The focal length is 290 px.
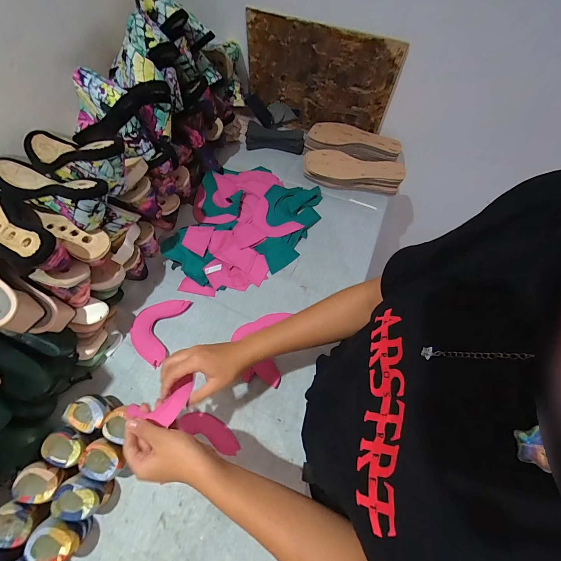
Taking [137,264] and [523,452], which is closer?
[523,452]

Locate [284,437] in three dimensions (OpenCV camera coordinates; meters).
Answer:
(0.008, 0.273, 0.513)

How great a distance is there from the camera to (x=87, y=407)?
0.48 meters

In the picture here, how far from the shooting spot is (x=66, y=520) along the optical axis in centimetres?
41.4

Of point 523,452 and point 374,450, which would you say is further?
point 374,450

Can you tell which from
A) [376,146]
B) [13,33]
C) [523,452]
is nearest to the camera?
[523,452]

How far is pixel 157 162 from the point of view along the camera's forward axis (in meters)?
0.58

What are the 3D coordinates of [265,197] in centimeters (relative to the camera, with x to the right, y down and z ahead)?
(-3.6, -20.7, 73.1)

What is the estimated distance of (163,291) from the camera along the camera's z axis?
2.093ft

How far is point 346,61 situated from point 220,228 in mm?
462

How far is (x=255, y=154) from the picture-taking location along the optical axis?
2.679ft

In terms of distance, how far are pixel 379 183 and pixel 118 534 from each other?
33.09 inches

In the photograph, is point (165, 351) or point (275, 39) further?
point (275, 39)

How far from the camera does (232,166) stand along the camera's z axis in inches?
31.59

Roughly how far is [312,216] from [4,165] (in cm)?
58.7

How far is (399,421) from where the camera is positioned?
21.2 centimetres

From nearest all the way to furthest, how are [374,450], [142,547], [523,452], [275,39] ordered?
1. [523,452]
2. [374,450]
3. [142,547]
4. [275,39]

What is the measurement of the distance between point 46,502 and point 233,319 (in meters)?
0.39

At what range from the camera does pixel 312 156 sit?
733 millimetres

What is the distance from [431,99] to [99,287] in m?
0.80

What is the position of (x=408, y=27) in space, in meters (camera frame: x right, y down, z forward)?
(0.230, -0.455, 0.531)

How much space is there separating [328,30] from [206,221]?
471mm

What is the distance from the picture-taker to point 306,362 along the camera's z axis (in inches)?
22.34
